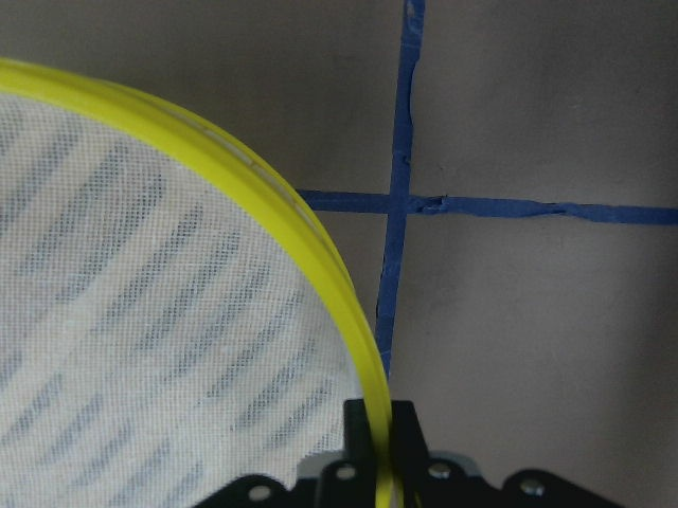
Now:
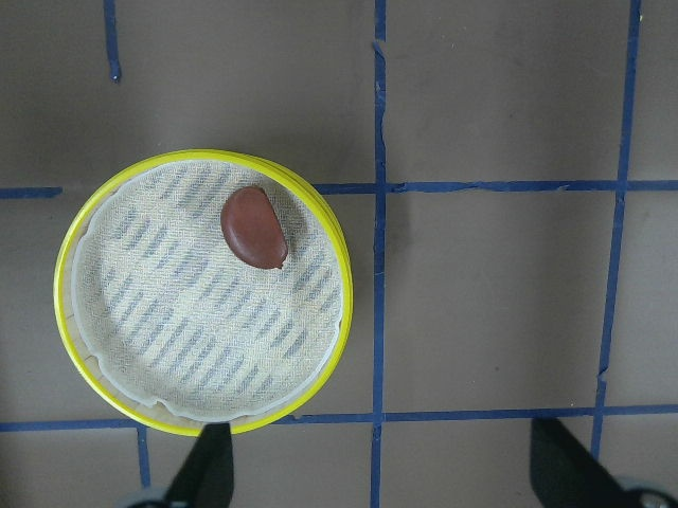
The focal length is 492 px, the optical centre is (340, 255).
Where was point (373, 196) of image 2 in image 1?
[383, 218]
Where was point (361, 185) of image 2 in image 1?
[363, 197]
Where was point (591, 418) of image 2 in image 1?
out of view
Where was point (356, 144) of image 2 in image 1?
[360, 118]
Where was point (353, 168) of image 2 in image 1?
[350, 164]
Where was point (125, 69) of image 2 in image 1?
out of view
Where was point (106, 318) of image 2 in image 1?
out of view
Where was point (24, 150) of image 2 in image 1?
out of view
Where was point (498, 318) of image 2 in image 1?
[568, 426]
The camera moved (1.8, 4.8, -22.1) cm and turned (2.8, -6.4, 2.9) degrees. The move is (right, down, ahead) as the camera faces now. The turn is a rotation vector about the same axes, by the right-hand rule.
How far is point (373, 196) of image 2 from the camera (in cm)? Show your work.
In image 1: (383, 218)
Lens distortion: small
With the camera's turn undone = (383, 218) rotated by (-2.8, 6.4, -2.9) degrees = (438, 238)
Shift in x = 438 − 373 = 65 px
Pixels from centre = 438 − 340 = 98 px
Depth = (focal length × move right − pixels from centre × move ahead) ÷ shift = (492 × 1.8 − 98 × (-22.1)) ÷ 65 = (885.6 − (-2165.8)) ÷ 65 = 3051.4 ÷ 65 = 46.9 cm
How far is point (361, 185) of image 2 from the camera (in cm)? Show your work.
In image 1: (363, 197)
Lens distortion: small
With the camera's turn undone = (363, 197) rotated by (-2.8, 6.4, -2.9) degrees = (416, 218)
Shift in x = 416 − 361 = 55 px
Pixels from centre = 416 − 340 = 76 px
Depth = (focal length × move right − pixels from centre × move ahead) ÷ shift = (492 × 1.8 − 76 × (-22.1)) ÷ 55 = (885.6 − (-1679.6)) ÷ 55 = 2565.2 ÷ 55 = 46.6 cm
